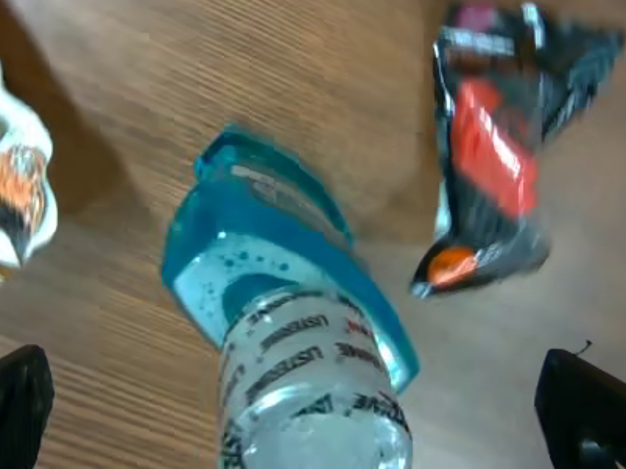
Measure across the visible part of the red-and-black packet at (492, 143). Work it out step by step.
True size ≈ 13.8 cm
Edge pixels: (437, 295), (541, 8)
Size in the image = √((541 - 437)² + (295 - 8)²) = 305 px
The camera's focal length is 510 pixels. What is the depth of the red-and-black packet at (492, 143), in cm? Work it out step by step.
Distance from the camera = focal length × true size / size in the image = 510 × 13.8 / 305 = 23.1 cm
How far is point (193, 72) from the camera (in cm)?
22.9
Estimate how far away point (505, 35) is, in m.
0.228
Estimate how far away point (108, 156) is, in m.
0.234
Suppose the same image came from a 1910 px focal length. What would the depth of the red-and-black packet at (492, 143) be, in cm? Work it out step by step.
Distance from the camera = focal length × true size / size in the image = 1910 × 13.8 / 305 = 86.4 cm
